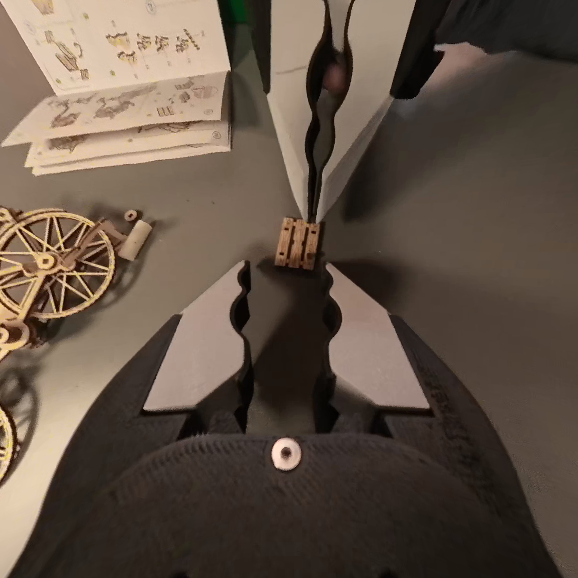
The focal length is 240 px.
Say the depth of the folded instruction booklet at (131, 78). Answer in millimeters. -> 215 mm
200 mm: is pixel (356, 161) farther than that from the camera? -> No
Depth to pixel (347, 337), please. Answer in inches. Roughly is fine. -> 3 in
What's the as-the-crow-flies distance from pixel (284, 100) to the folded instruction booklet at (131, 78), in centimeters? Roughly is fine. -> 19 cm
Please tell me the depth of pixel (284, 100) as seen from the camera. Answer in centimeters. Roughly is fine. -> 12 cm
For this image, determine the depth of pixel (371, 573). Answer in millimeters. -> 37 mm
